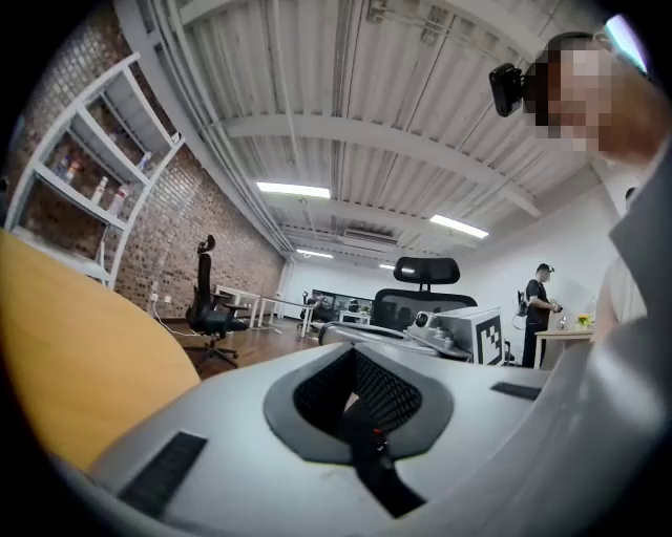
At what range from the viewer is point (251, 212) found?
318.6 cm

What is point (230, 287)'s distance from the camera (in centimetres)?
293.6

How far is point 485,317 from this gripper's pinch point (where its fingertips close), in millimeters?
137

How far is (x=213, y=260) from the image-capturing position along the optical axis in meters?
2.364

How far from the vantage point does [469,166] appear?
5.207 feet

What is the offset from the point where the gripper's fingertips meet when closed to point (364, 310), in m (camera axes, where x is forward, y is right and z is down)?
(4.494, 0.537, 1.382)

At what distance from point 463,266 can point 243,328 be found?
15.739ft

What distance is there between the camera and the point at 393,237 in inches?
168.50

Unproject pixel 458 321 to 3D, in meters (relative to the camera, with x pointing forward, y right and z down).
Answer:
(0.140, 0.116, 0.061)

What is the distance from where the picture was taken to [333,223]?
4159 millimetres

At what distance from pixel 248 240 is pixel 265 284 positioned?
1.699 m

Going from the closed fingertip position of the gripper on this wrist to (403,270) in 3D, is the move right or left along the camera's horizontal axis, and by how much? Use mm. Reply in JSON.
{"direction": "right", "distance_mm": 318}

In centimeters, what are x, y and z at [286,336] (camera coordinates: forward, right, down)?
(305.7, -127.6, 155.0)

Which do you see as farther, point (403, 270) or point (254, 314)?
point (254, 314)

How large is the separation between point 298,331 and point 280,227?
2.935 metres

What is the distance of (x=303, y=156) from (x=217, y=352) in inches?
111.98

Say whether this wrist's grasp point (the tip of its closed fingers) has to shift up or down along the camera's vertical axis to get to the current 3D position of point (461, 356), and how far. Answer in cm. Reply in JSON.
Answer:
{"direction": "down", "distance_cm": 3.2}

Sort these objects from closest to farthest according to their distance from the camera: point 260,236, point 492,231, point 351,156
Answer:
point 351,156
point 492,231
point 260,236

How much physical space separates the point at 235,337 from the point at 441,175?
13.562 ft

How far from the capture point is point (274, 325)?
12.146 feet

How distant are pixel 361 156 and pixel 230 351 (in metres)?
3.093

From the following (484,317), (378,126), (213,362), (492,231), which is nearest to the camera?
(484,317)

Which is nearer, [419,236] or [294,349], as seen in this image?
[294,349]

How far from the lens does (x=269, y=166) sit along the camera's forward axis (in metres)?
2.438

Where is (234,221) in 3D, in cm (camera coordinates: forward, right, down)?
(277.4, -226.6, -83.7)

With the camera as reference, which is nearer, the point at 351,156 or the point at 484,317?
the point at 484,317

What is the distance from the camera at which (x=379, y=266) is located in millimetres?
5171
